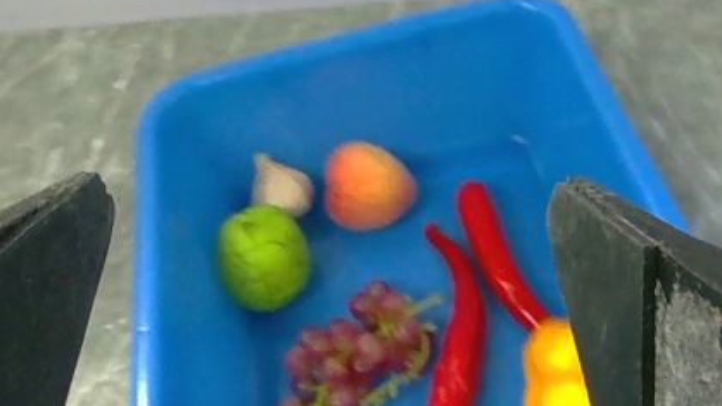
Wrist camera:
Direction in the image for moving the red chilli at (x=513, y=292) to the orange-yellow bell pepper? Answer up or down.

down

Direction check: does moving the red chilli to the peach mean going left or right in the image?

left

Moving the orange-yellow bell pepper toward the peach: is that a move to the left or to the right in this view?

left

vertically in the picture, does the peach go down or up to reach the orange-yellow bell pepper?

down

